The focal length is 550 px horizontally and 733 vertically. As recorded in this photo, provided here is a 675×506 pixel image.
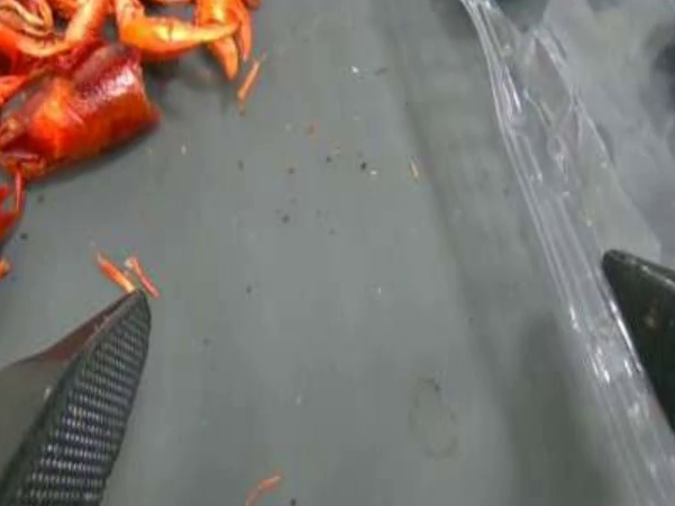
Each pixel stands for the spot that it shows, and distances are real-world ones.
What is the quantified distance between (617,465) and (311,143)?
0.109 metres

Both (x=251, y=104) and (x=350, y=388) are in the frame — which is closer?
(x=350, y=388)

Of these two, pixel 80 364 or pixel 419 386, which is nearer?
pixel 80 364

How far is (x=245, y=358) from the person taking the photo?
0.479ft

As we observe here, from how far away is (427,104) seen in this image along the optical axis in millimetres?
179

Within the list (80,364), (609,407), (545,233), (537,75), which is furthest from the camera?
(537,75)

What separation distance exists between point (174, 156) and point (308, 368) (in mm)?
78

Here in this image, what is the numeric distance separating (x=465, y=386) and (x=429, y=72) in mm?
87

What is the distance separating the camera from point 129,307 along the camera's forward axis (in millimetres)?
111

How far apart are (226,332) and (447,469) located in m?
0.064

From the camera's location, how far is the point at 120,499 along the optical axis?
0.133 m

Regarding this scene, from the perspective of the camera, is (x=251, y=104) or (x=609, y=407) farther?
(x=251, y=104)

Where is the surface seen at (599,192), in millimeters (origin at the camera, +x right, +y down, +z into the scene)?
(74, -13, 156)

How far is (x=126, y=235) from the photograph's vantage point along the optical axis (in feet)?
0.558

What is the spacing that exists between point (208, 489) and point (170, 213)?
6.9 centimetres

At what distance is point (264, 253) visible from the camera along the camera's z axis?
0.161 metres

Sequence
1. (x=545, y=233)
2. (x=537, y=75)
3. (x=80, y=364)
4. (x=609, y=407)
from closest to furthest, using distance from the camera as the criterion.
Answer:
(x=80, y=364) < (x=609, y=407) < (x=545, y=233) < (x=537, y=75)

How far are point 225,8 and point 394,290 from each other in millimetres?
102

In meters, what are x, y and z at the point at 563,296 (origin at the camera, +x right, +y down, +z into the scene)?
(0.058, 0.008, 0.143)

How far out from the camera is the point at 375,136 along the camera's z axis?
0.176 meters

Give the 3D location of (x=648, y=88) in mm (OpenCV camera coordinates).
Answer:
(97, -39, 171)

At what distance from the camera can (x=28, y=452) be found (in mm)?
76

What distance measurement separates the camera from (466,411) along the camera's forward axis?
0.435 feet
